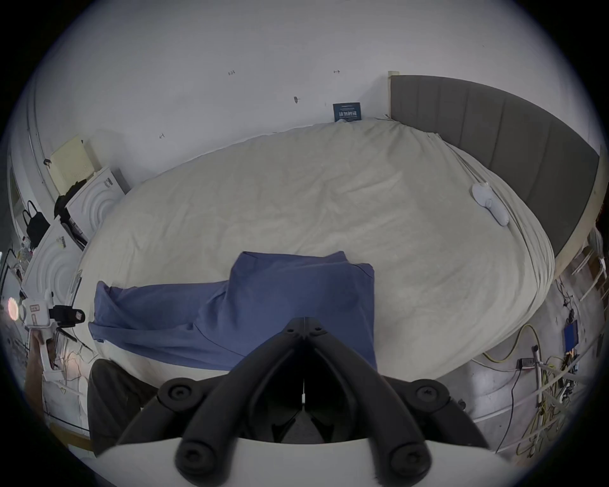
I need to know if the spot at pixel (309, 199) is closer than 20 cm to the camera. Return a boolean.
false

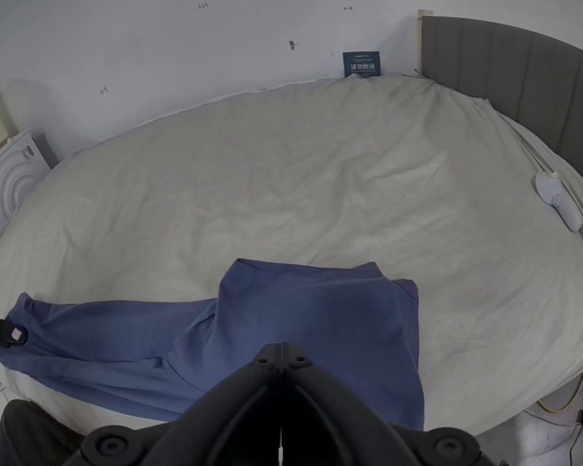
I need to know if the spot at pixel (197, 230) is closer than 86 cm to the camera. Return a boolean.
true

